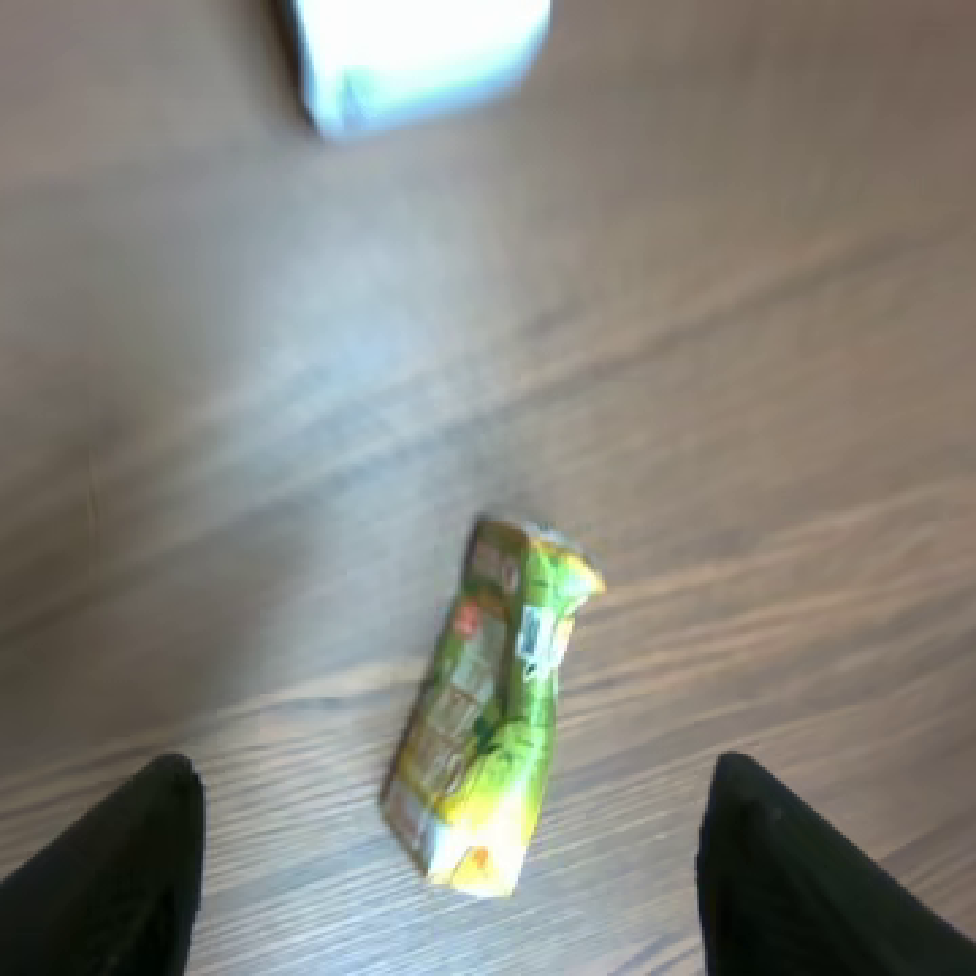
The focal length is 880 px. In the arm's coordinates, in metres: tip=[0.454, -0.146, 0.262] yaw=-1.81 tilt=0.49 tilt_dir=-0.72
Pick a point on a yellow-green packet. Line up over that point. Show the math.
Yellow-green packet: at (462, 801)
Spot straight below the gripper: (275, 556)
Error right in the picture ≈ 0.064 m
Error up in the picture ≈ -0.083 m
Picture right, in the arm's axes = (cos(yaw), sin(yaw)) = (cos(-1.81), sin(-1.81)) = (-0.237, -0.972)
Picture up, in the arm's axes = (-sin(yaw), cos(yaw)) = (0.972, -0.237)
Move = error right · picture right + error up · picture up = 0.064 · (-0.237, -0.972) + (-0.083) · (0.972, -0.237) = (-0.096, -0.043) m
Goal = tip + move = (0.454, -0.146) + (-0.096, -0.043) = (0.358, -0.189) m
Length of the move = √((-0.096)² + (-0.043)²) = 0.105 m
Already lined up (within 0.02 m)? 0.105 ≥ 0.02, so no
